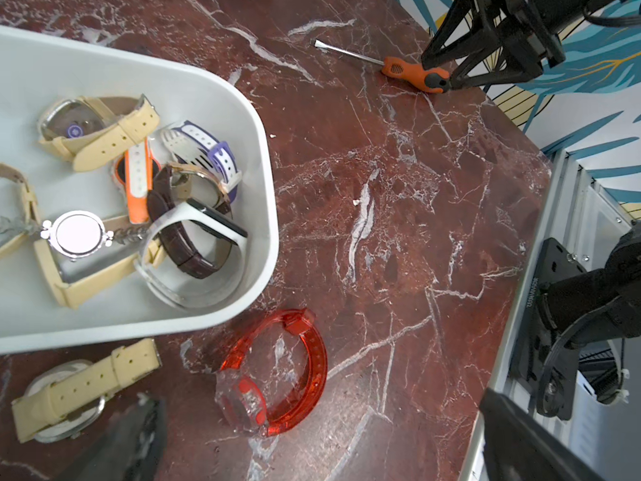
Quick check: width of the beige watch @ (123, 127)?
A) 7 cm B) 11 cm C) 16 cm D) 5 cm
A
Report the depth value at the beige watch @ (123, 127).
A) 12 cm B) 20 cm C) 4 cm D) 7 cm
B
